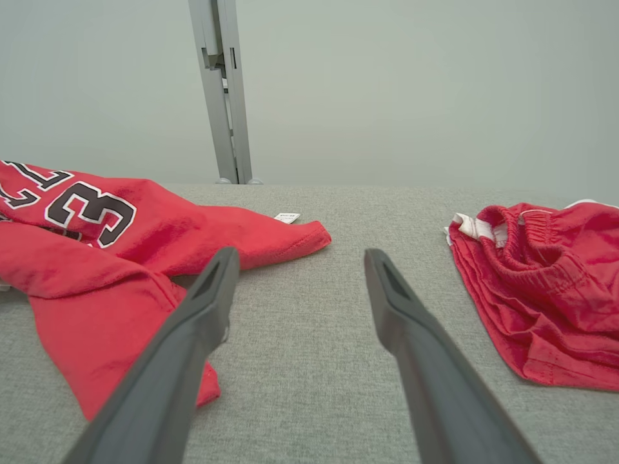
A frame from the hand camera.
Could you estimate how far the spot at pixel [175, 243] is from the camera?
Its depth is about 22.6cm.

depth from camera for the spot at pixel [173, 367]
Approximately 6.3cm.

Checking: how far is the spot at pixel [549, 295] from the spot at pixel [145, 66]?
Around 70.0cm, point to point.

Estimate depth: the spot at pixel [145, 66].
Roughly 58.4cm from the viewpoint.

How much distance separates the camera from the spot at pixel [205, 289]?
It's 8.7cm away.

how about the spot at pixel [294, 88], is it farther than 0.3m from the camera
Yes.

